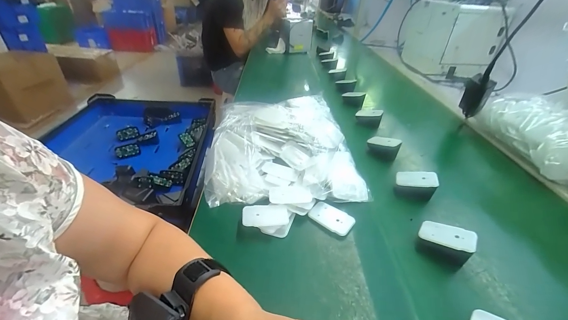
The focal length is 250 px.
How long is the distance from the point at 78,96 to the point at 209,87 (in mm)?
939

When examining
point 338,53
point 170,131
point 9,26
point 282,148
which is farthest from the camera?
point 9,26

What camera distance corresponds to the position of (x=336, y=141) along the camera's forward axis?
52.9cm

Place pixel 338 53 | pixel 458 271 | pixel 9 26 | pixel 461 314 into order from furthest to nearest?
pixel 9 26 > pixel 338 53 > pixel 458 271 > pixel 461 314

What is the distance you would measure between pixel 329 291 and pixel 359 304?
1.43 inches

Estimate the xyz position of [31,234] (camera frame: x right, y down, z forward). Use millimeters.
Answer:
(-174, 51, 175)

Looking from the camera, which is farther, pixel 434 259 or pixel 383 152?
pixel 383 152

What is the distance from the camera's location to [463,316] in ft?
1.023

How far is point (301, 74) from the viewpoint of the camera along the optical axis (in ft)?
3.829

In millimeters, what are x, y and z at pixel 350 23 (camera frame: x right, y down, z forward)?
(472, -975, 1818)

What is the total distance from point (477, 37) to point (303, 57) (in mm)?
651

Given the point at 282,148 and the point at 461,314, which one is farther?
the point at 282,148

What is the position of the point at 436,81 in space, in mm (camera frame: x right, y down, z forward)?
(570, -292, 951)

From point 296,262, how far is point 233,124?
321 mm

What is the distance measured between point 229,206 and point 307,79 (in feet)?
2.909

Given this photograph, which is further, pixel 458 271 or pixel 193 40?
pixel 193 40

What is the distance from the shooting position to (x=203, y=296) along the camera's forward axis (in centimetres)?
23.0

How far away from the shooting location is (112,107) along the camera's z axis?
0.939 m

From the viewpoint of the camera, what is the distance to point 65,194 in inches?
8.51

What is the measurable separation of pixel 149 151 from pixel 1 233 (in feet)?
2.361

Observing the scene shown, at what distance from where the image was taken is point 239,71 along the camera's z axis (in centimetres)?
129.3

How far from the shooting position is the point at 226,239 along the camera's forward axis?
0.382 metres

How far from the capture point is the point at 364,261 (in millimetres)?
350
